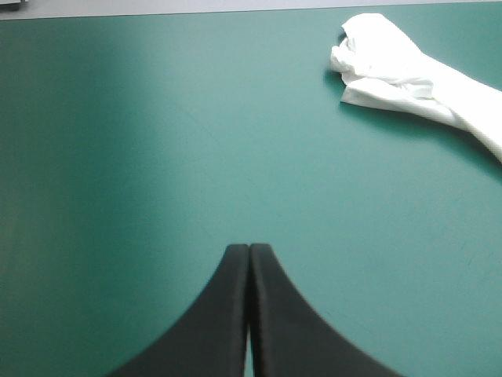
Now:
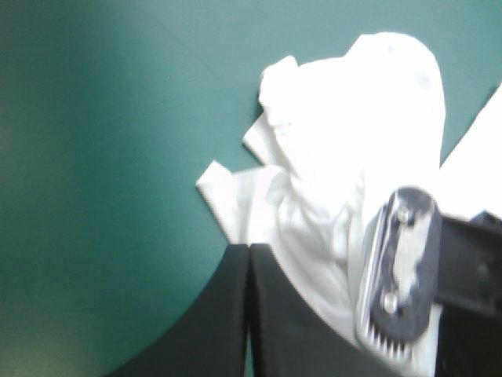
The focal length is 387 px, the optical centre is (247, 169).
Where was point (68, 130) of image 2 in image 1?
[111, 171]
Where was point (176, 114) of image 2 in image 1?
[189, 165]
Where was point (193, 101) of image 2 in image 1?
[202, 158]
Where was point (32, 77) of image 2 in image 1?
[91, 136]
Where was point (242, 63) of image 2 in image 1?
[240, 135]
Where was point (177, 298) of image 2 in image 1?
[177, 292]
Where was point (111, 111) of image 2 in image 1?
[143, 161]
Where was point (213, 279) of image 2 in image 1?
on the gripper
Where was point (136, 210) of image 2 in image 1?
[152, 227]
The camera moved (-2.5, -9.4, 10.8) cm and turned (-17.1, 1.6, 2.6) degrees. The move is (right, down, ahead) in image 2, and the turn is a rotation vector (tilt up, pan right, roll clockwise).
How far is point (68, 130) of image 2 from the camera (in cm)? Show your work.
Same point in image 1: (111, 171)
Lens distortion: small
Without the rotation = (111, 171) rotated by (17.1, -1.6, -2.6) degrees = (90, 58)
Disparity in y = 58 - 130 = -72 px
Pixels from centre = 58 - 169 = -111 px
Depth = (focal length * move down - pixels from centre * move ahead) / disparity = (387 * (-9.4) - (-111) * 10.8) / (-72) = (-3637.8 - (-1198.8)) / (-72) = -2439 / (-72) = 33.9 cm
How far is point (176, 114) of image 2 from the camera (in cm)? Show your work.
Same point in image 1: (189, 165)
Lens distortion: small
Without the rotation = (189, 165) rotated by (17.1, -1.6, -2.6) degrees = (172, 48)
Disparity in y = 48 - 114 = -66 px
Pixels from centre = 48 - 169 = -121 px
Depth = (focal length * move down - pixels from centre * move ahead) / disparity = (387 * (-9.4) - (-121) * 10.8) / (-66) = (-3637.8 - (-1306.8)) / (-66) = -2331 / (-66) = 35.3 cm
